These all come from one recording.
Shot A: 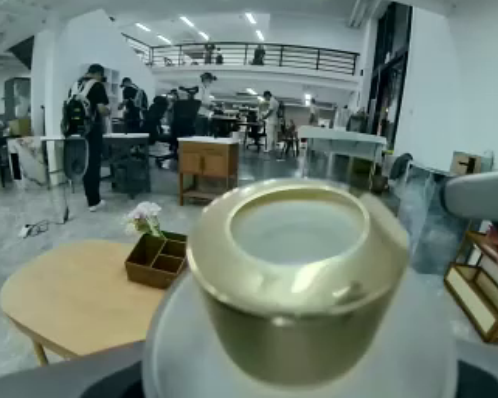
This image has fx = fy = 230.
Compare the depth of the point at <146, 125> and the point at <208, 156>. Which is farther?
point at <146, 125>
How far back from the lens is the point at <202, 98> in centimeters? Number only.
367
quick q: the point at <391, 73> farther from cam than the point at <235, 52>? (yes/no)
no
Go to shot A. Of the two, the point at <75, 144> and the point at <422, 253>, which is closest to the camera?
point at <422, 253>
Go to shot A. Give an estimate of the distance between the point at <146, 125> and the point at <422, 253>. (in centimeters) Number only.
370
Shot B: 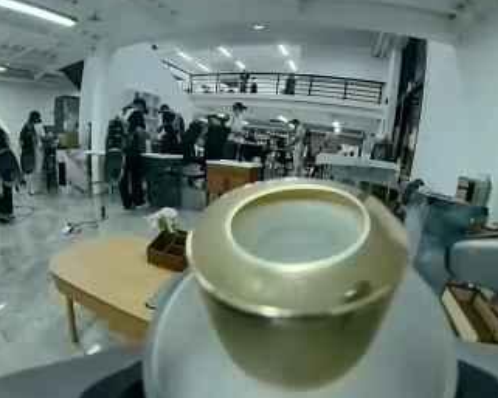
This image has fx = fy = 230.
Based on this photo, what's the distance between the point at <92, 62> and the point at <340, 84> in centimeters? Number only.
543
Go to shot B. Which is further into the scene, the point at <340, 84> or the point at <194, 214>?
point at <340, 84>
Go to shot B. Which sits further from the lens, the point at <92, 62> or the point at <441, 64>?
point at <92, 62>
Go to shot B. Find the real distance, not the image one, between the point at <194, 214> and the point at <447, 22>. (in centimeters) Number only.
387
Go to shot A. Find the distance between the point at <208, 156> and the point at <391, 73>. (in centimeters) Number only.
415
